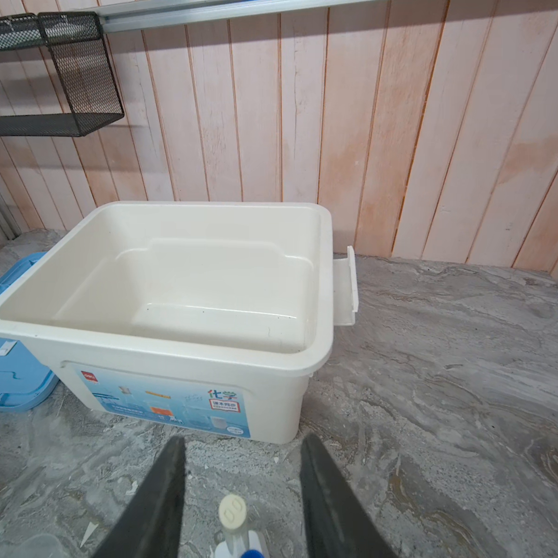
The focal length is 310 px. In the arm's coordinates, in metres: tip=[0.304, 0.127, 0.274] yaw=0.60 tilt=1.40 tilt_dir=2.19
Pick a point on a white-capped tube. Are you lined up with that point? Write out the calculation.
White-capped tube: pixel (232, 512)
Going straight down, the gripper lands: below the picture
Error right in the picture ~ -0.015 m
Error up in the picture ~ 0.017 m
Picture right, in the arm's axes = (cos(yaw), sin(yaw)) = (cos(0.60), sin(0.60)) = (0.825, 0.565)
Picture up, in the arm's axes = (-sin(yaw), cos(yaw)) = (-0.565, 0.825)
Move = error right * picture right + error up * picture up = -0.015 * (0.825, 0.565) + 0.017 * (-0.565, 0.825) = (-0.022, 0.006) m
New position = tip + move = (0.304, 0.127) + (-0.022, 0.006) = (0.282, 0.133) m
Distance to move = sqrt((-0.022)**2 + 0.006**2) = 0.023 m
Lined up (within 0.02 m)? 0.023 >= 0.02, so no
